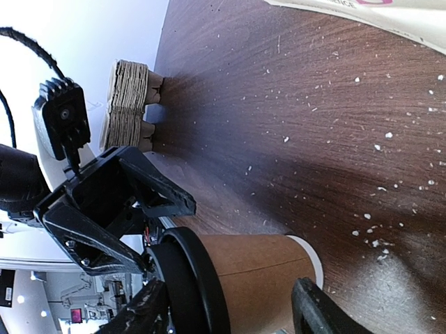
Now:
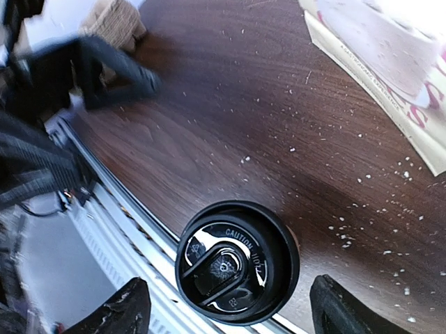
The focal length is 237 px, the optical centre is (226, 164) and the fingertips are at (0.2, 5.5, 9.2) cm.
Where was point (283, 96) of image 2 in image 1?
[263, 80]
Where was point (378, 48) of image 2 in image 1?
out of view
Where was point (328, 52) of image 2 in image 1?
[288, 3]
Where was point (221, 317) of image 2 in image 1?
out of view
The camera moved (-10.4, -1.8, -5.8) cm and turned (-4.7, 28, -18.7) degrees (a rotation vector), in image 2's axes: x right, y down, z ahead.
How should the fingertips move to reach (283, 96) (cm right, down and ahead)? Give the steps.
In image 1: (263, 80)
Lens distortion: small
Corrected for the turn = (263, 80) rotated by (4.7, -28, 18.7) degrees = (176, 54)
Disparity in x = 176 - 283 = -107 px
Pixels from centre = 176 - 226 = -50 px
Depth = (focal length * move right - pixels from centre * move ahead) / disparity = (237 * (-10.4) - (-50) * (-5.8)) / (-107) = (-2464.8 - 290) / (-107) = -2754.8 / (-107) = 25.7 cm
Right of the camera ~ 6.6 cm
Down from the camera ~ -7.8 cm
From the fingertips = (right, down, depth) - fingertips = (6.6, -7.8, 25.7) - (0.2, 5.5, 9.2) = (6.4, -13.3, 16.5) cm
Would closing now pinch that exact spot? no
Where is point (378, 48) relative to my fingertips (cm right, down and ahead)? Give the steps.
In image 1: out of view, so can't triangulate
Estimated depth ~ 12.3 cm
Right of the camera ~ 10.2 cm
Down from the camera ~ -7.9 cm
From the fingertips = (right, down, depth) - fingertips = (10.2, -7.9, 12.3) - (0.2, 5.5, 9.2) = (10.0, -13.4, 3.1) cm
Would closing now pinch that exact spot? no
